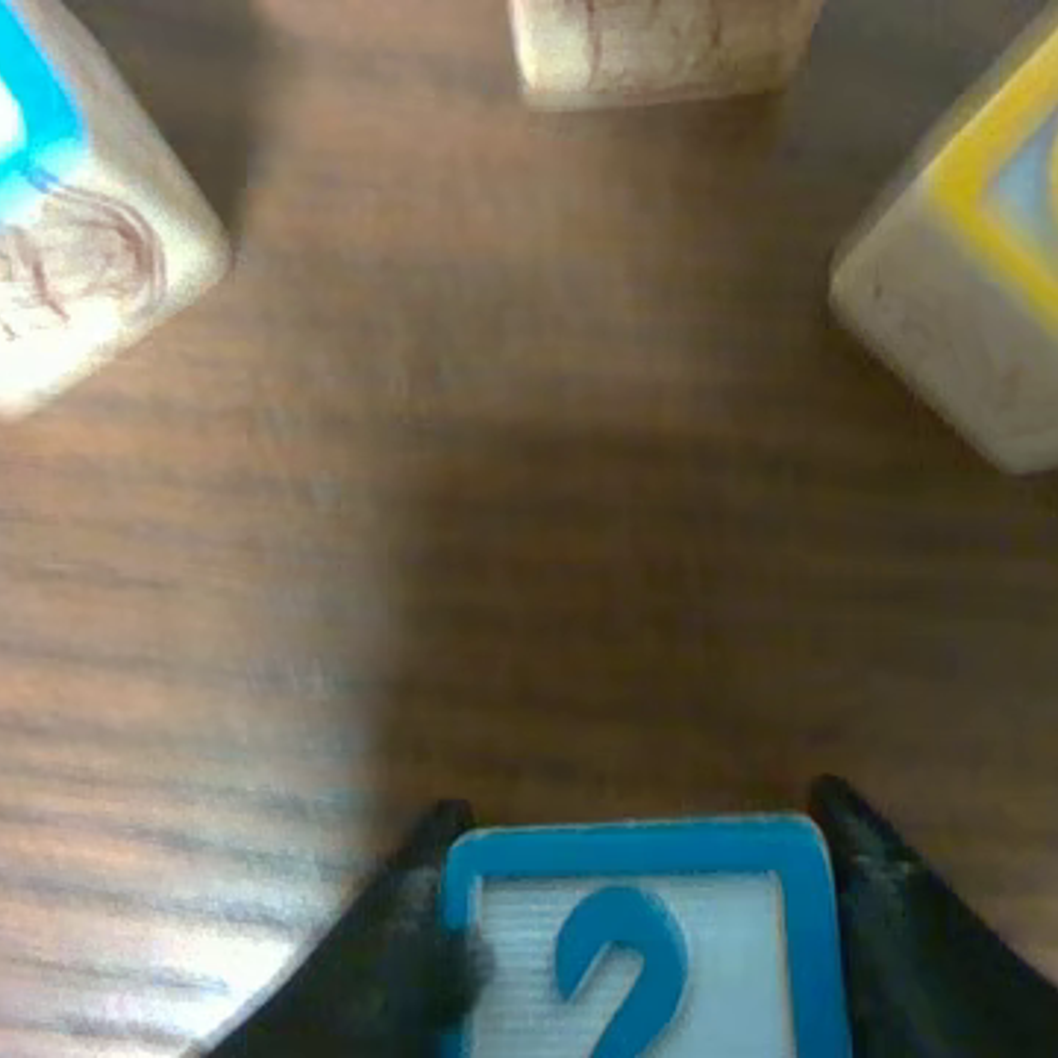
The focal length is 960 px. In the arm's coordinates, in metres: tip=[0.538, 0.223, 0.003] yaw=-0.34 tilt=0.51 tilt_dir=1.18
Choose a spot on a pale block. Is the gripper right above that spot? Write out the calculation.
Pale block: at (612, 54)
Where the gripper would land: (611, 874)
Error right in the picture ≈ -0.001 m
Error up in the picture ≈ 0.081 m
Picture right, in the arm's axes = (cos(yaw), sin(yaw)) = (cos(-0.34), sin(-0.34)) = (0.943, -0.333)
Picture up, in the arm's axes = (-sin(yaw), cos(yaw)) = (0.333, 0.943)
Move = error right · picture right + error up · picture up = -0.001 · (0.943, -0.333) + 0.081 · (0.333, 0.943) = (0.026, 0.077) m
New position = tip + move = (0.538, 0.223) + (0.026, 0.077) = (0.564, 0.300) m
Distance to move = √(0.026² + 0.077²) = 0.081 m
Lined up (within 0.02 m)? 0.081 ≥ 0.02, so no
